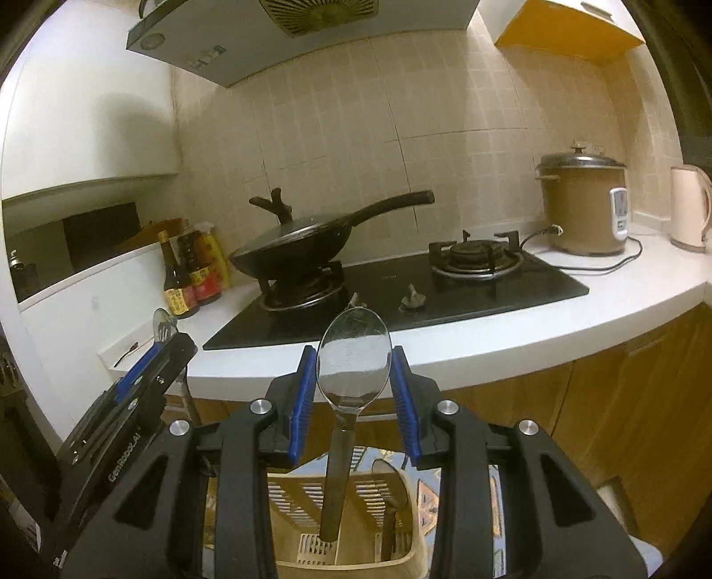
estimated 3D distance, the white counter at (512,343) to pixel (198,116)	117.8 cm
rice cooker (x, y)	(583,209)
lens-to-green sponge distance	not found
